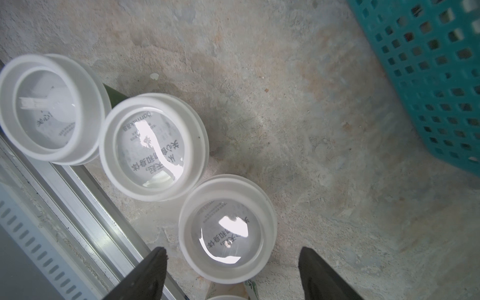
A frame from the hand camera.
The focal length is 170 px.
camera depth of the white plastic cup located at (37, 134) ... 12.1cm
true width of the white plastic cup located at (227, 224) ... 7.1cm
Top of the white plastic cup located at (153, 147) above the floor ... 8.0cm
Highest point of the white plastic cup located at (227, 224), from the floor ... 7.8cm
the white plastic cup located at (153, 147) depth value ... 11.9cm
